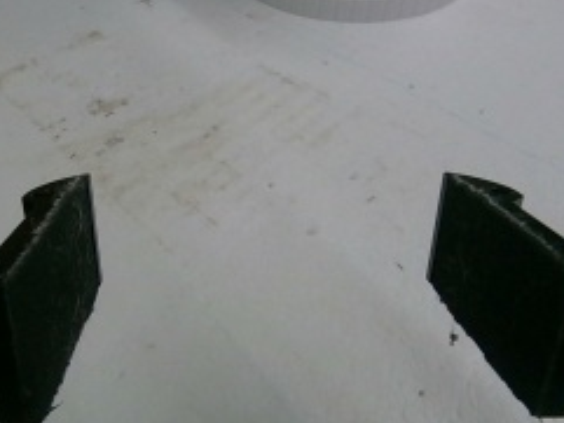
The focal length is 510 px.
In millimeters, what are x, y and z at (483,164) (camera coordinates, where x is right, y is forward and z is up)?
(89, 241, 21)

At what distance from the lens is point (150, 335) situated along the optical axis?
0.176 metres

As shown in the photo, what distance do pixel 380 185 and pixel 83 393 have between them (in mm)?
147

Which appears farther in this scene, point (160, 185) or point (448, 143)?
point (448, 143)

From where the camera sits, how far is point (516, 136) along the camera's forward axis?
255 mm

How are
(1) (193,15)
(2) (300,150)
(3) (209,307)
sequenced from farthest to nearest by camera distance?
(1) (193,15) > (2) (300,150) > (3) (209,307)

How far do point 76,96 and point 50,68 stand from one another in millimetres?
35

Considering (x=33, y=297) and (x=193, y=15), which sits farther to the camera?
(x=193, y=15)

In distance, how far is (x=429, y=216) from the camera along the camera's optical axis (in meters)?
0.219

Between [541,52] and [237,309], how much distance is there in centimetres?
23.6

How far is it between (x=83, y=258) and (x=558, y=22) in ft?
1.084

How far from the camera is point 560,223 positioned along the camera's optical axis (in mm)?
219

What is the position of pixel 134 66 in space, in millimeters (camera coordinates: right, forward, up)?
(-85, 289, 84)

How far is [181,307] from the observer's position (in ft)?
0.605

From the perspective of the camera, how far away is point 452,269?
0.345 ft

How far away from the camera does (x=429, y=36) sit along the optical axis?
0.315 metres

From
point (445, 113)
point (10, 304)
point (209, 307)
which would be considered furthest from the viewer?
point (445, 113)

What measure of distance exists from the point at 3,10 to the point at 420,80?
0.275 meters

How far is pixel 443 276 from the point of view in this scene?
0.109 metres

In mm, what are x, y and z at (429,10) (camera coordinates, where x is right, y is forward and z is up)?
(90, 333, 124)

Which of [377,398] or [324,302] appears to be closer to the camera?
[377,398]

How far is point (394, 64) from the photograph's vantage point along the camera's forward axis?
29.4 centimetres

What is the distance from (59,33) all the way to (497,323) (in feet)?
1.023
